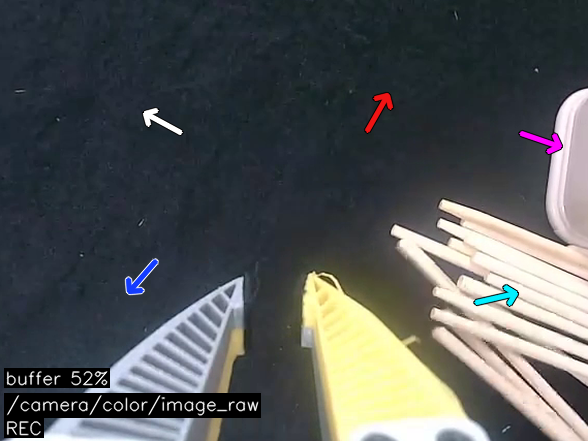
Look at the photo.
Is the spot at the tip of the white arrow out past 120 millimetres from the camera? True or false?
True.
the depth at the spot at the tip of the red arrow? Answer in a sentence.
The camera is 208 millimetres from the spot at the tip of the red arrow.
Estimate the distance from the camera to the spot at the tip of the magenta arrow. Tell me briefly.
Depth: 209 millimetres.
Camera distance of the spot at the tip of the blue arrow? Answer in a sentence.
I'd say 194 millimetres.
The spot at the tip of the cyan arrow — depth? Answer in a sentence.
It's about 201 millimetres away.
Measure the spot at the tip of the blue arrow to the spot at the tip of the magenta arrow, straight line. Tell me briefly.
~196 millimetres
